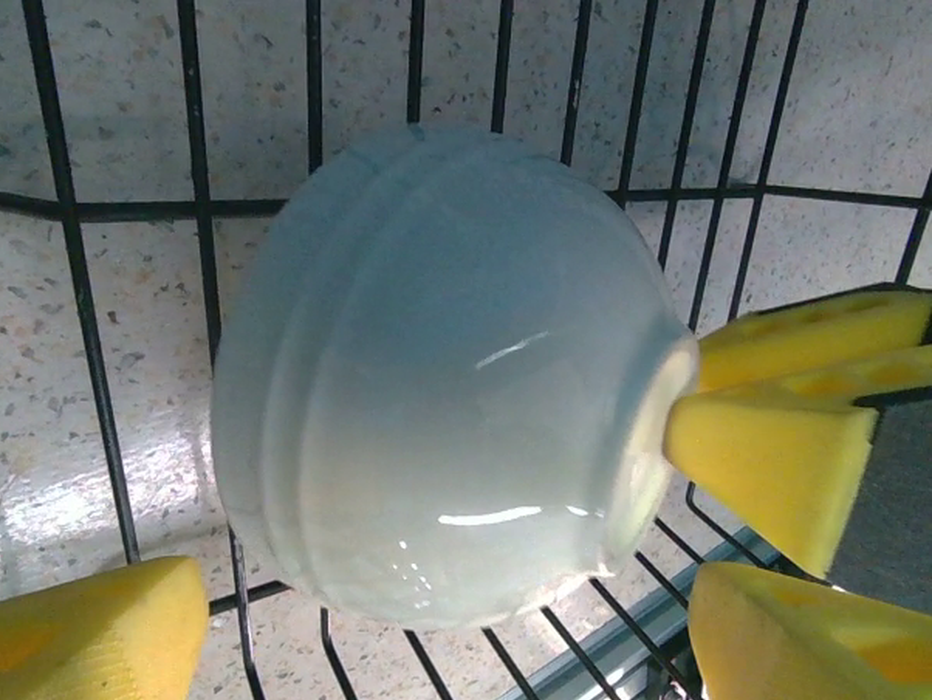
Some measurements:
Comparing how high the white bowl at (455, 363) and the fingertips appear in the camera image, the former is higher.
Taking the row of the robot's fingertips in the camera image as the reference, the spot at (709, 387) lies above it.
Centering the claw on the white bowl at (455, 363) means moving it 0.2 cm to the right and 2.8 cm up.
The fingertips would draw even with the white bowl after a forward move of 2.3 cm.
